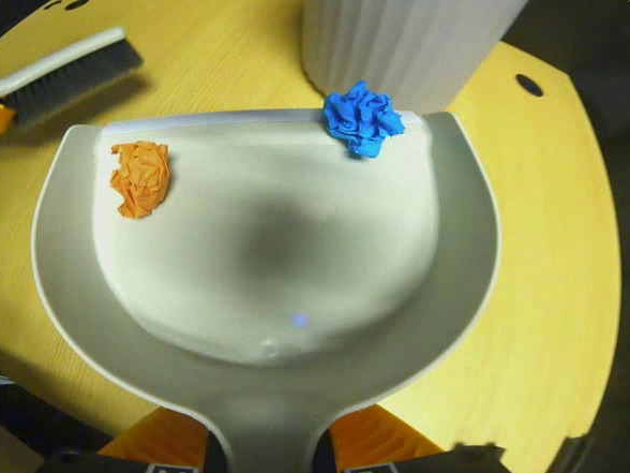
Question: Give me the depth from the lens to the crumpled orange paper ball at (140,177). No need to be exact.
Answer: 16 centimeters.

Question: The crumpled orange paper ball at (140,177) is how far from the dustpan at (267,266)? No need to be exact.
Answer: 9 centimeters.

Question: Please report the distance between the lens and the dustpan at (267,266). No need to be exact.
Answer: 17 centimeters.

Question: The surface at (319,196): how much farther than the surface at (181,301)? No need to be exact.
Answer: 2 centimeters.

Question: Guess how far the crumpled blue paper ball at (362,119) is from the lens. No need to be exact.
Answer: 17 centimeters.

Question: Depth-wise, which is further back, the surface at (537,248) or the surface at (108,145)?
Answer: The surface at (537,248).

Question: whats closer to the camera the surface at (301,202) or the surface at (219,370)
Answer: The surface at (219,370).

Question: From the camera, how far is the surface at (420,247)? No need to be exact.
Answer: 17 centimeters.

